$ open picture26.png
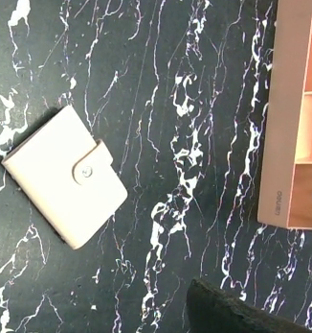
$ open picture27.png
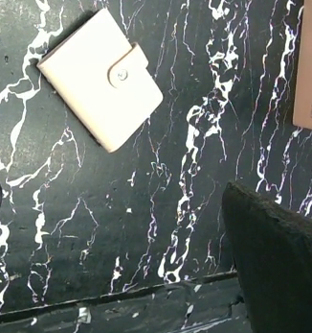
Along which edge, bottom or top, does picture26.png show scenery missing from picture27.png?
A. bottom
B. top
B.
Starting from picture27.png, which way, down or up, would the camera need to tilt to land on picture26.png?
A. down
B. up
B.
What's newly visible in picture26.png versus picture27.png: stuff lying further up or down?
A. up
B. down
A.
